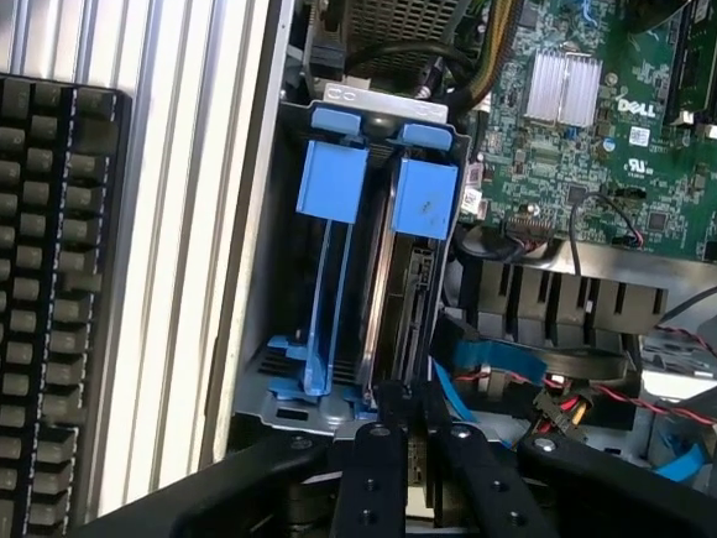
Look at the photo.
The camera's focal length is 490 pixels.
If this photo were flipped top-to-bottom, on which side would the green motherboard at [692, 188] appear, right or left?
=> right
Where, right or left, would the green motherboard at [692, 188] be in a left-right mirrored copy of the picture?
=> left
